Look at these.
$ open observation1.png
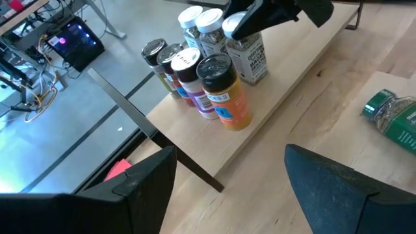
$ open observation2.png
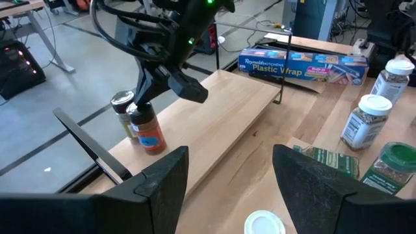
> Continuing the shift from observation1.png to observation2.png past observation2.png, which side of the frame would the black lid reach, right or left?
left
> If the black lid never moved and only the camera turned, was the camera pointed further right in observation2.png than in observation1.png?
yes
